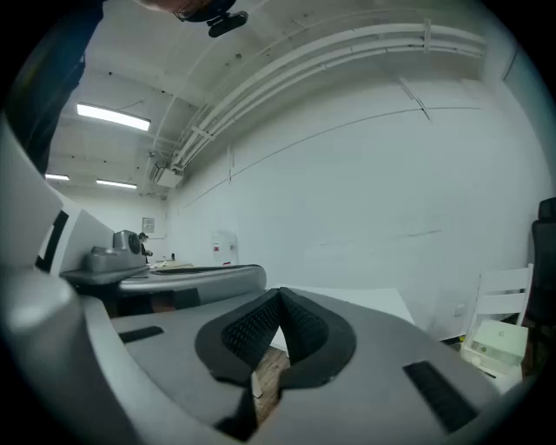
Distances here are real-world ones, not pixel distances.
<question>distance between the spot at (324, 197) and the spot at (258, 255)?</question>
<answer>99 centimeters</answer>
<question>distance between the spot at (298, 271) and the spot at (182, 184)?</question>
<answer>408 centimeters</answer>
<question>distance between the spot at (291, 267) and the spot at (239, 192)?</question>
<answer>122 centimeters</answer>
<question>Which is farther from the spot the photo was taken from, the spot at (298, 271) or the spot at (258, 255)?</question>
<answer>the spot at (258, 255)</answer>
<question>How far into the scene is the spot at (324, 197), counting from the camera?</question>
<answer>113 centimeters</answer>
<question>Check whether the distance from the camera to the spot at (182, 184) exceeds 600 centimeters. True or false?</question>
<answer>false</answer>
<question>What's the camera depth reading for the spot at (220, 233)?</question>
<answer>165 centimeters</answer>
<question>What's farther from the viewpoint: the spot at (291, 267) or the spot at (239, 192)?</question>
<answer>the spot at (239, 192)</answer>
